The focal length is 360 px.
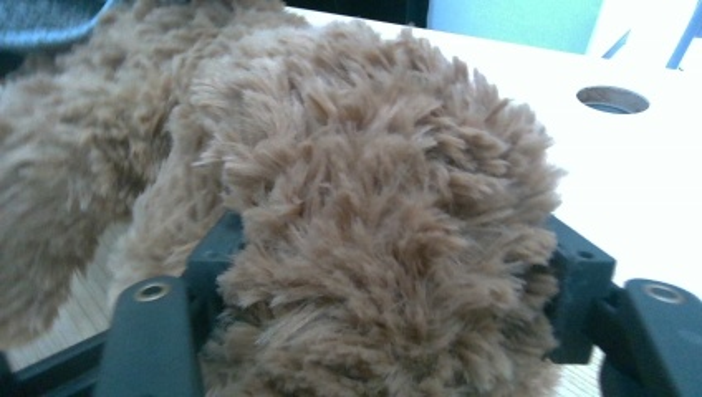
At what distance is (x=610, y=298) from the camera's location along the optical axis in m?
0.069

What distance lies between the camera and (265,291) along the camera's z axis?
0.211 ft

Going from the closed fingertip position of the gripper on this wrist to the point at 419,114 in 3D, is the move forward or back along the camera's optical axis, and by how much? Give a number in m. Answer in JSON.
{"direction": "back", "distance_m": 0.042}

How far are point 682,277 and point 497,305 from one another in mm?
156

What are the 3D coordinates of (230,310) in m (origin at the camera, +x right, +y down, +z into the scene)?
(-0.022, 0.021, 0.067)

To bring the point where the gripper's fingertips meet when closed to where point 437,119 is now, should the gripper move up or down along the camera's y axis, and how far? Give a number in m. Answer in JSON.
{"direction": "up", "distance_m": 0.022}

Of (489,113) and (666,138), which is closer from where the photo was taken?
(489,113)

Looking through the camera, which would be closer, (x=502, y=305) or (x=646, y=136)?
(x=502, y=305)

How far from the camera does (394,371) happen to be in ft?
0.205

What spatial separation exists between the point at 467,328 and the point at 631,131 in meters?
0.261

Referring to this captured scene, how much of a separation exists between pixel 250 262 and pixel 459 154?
0.044 meters

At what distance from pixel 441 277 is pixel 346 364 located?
0.074ft

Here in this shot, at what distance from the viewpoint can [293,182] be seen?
0.069 m

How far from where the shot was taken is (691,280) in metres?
0.158

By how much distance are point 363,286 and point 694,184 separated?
0.780 ft

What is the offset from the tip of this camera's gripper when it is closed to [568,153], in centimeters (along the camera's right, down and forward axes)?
(13.4, -3.6, 12.2)

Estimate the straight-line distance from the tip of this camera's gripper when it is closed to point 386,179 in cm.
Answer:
4.5

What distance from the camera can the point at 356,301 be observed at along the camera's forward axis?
62mm

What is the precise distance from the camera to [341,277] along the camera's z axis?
0.064 m

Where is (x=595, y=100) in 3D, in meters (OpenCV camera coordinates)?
(0.194, -0.078, 0.283)

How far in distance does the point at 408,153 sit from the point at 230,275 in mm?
40

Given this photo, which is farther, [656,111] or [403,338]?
[656,111]

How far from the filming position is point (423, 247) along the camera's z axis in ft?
0.215

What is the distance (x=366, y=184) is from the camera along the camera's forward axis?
0.224ft

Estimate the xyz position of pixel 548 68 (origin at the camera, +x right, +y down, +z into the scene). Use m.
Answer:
(0.184, -0.120, 0.331)
